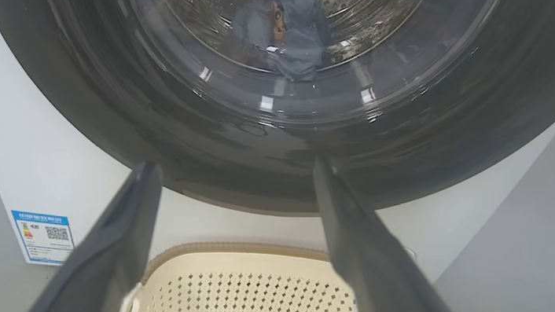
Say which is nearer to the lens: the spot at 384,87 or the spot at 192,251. The spot at 384,87
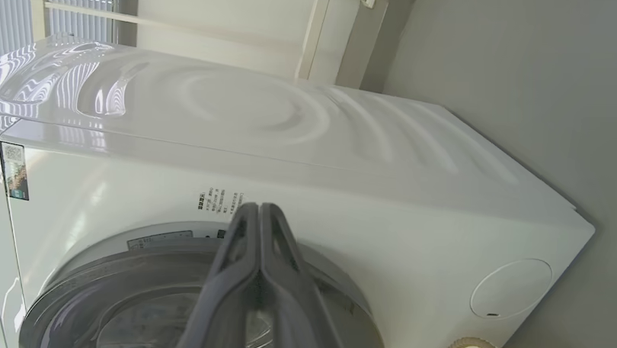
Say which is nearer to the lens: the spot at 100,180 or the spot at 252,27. The spot at 100,180
